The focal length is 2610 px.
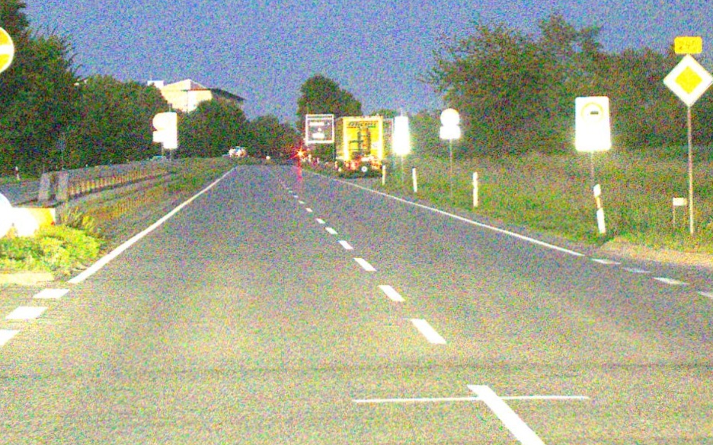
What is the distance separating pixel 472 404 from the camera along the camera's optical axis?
16.0 meters

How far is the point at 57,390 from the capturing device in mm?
16709

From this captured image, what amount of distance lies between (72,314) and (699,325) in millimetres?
5743

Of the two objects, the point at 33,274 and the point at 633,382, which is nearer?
the point at 633,382

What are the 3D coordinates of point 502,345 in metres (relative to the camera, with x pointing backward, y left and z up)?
(-20.90, -1.16, -0.98)

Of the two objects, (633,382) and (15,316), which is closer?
(633,382)

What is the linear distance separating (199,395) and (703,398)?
320 centimetres

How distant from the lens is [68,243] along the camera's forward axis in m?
32.8

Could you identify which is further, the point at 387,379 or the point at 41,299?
the point at 41,299

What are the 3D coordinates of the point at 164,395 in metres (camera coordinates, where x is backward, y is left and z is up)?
(-16.36, 1.20, -1.08)

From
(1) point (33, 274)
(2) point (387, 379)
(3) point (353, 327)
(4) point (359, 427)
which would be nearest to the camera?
(4) point (359, 427)

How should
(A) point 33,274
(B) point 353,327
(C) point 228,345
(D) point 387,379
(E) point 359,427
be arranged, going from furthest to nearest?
(A) point 33,274, (B) point 353,327, (C) point 228,345, (D) point 387,379, (E) point 359,427

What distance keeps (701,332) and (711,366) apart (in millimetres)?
3618

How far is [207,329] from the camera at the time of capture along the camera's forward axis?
73.1ft

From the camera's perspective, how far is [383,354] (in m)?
19.8

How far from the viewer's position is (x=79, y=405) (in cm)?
1570

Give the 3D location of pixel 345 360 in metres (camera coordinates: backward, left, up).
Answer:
(-19.40, 0.08, -1.01)

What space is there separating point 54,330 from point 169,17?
924 cm

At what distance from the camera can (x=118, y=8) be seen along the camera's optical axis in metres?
30.6

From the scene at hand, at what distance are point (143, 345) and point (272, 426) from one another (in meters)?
5.71

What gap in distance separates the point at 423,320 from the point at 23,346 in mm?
4931

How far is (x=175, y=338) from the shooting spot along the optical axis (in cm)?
2124

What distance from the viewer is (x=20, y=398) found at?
16.1 m
